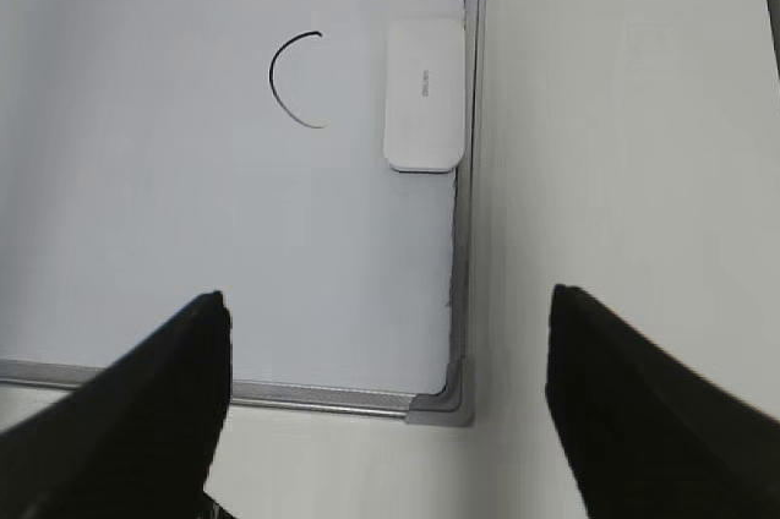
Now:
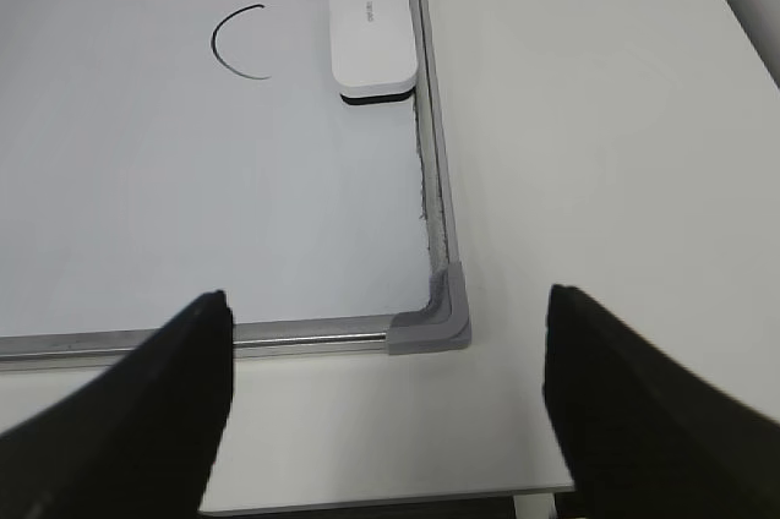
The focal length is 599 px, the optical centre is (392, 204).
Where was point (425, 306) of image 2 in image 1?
[440, 391]
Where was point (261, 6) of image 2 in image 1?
[319, 34]
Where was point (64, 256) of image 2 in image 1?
[146, 297]
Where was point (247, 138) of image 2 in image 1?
[301, 195]
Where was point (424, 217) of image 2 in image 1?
[449, 305]
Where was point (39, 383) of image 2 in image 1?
hidden
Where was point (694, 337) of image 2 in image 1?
hidden
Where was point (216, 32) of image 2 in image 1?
[273, 62]
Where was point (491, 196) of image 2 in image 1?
[509, 286]
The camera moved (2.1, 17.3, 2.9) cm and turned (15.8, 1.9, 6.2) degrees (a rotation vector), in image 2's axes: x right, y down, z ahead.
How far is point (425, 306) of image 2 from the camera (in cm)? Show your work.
In image 1: (440, 391)
Lens distortion: small
Corrected for the turn = (440, 391) rotated by (-15.8, -1.9, -6.2) degrees = (458, 587)
Shift in y = 587 - 306 = 281 px
Pixels from centre = 587 - 204 = 383 px
Depth = (focal length · move down - pixels from centre · move ahead) / shift = (599 · 17.3 - 383 · 2.9) / 281 = (10362.7 - 1110.7) / 281 = 9252 / 281 = 32.9 cm
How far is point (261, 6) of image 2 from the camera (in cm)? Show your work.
In image 1: (319, 34)
Lens distortion: small
Corrected for the turn = (319, 34) rotated by (-15.8, -1.9, -6.2) degrees = (293, 212)
Shift in y = 212 - 6 = 206 px
Pixels from centre = 212 - 204 = 8 px
Depth = (focal length · move down - pixels from centre · move ahead) / shift = (599 · 17.3 - 8 · 2.9) / 206 = (10362.7 - 23.2) / 206 = 10339.5 / 206 = 50.2 cm
